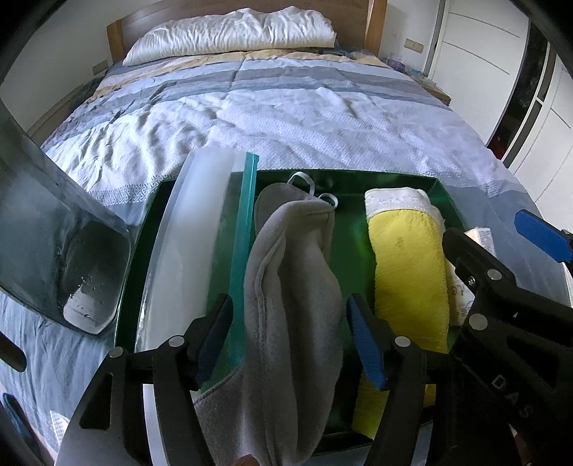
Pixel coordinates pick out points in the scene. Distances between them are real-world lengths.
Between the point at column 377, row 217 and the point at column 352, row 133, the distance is 18 cm.
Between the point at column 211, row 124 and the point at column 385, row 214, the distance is 30 cm.
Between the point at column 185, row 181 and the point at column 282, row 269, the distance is 13 cm.
